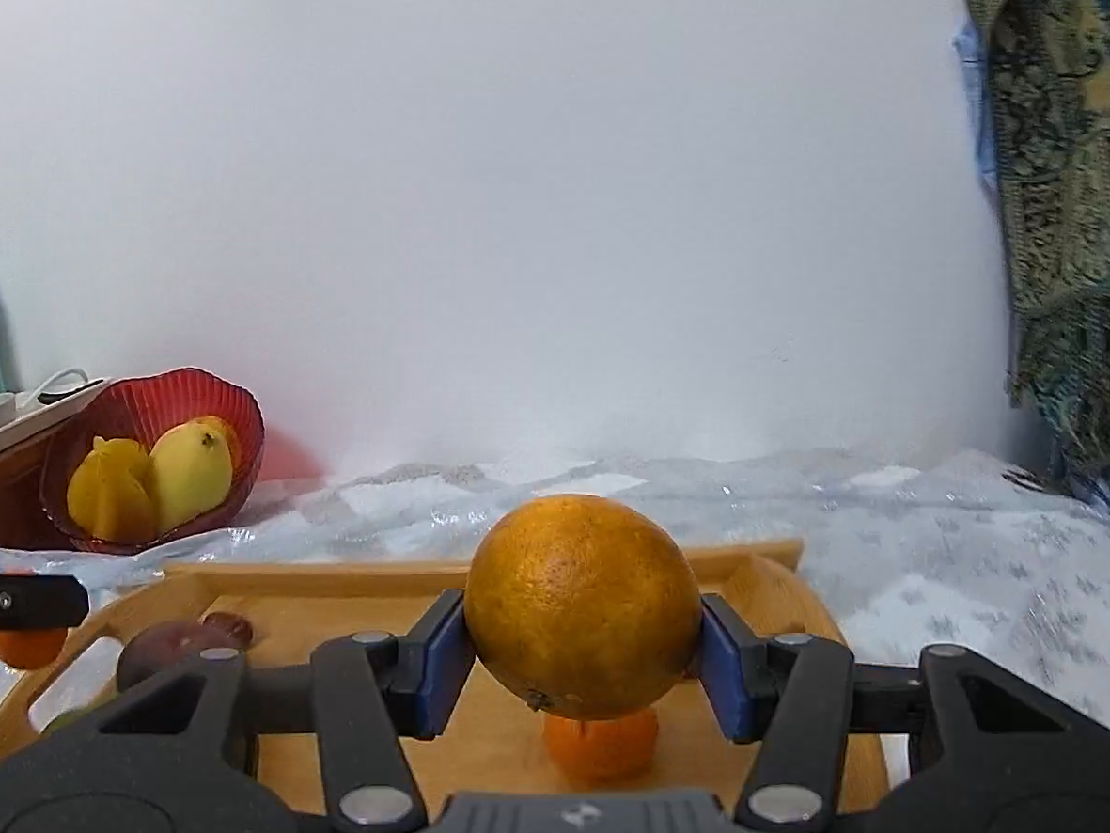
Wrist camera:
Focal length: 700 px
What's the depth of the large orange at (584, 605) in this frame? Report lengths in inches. 4.5 inches.
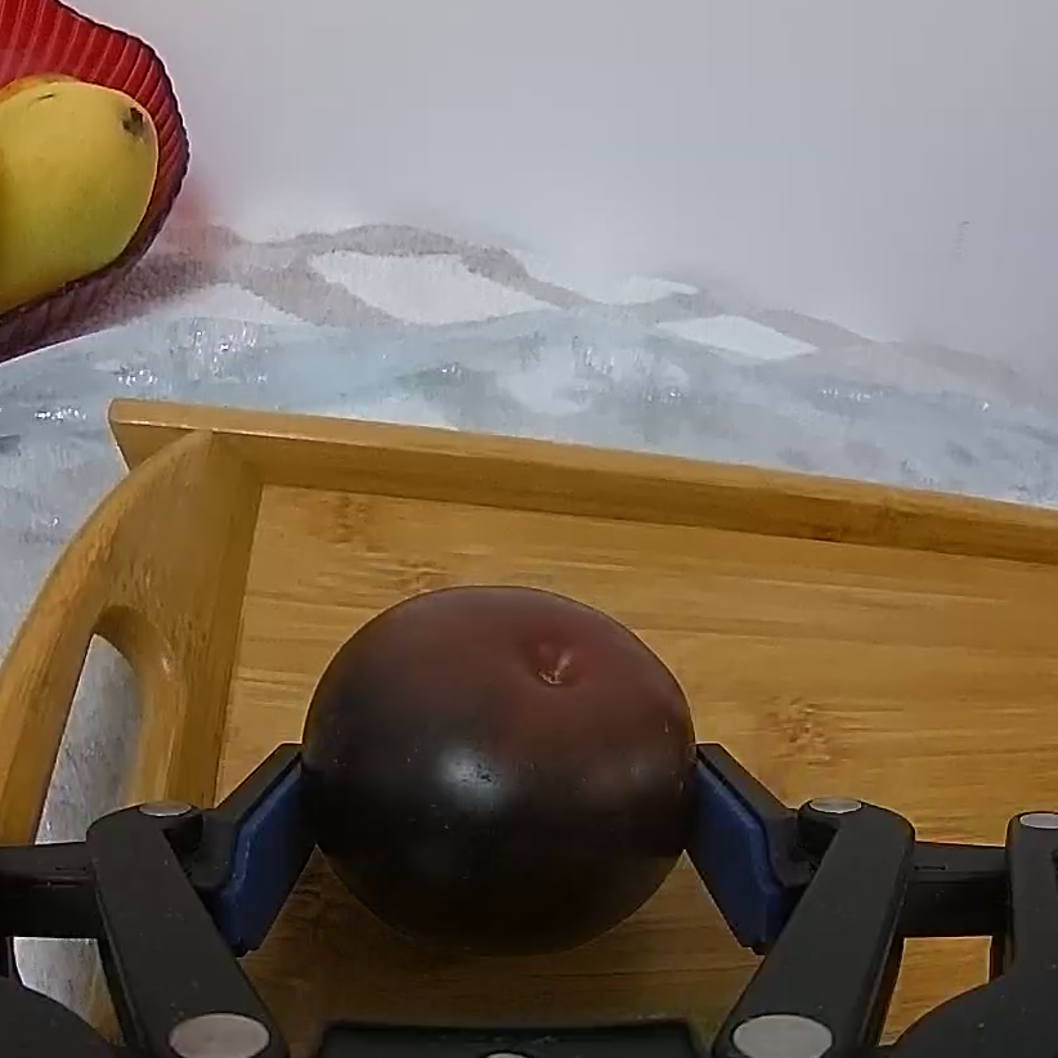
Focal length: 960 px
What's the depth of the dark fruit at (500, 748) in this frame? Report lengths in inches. 4.8 inches.
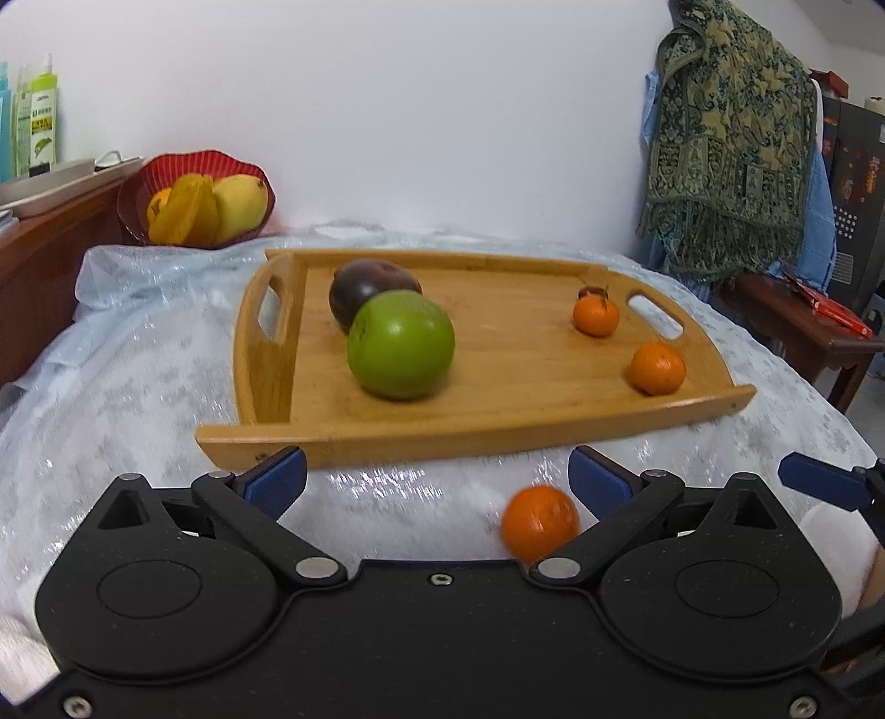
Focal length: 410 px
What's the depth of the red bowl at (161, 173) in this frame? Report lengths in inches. 17.7 inches.
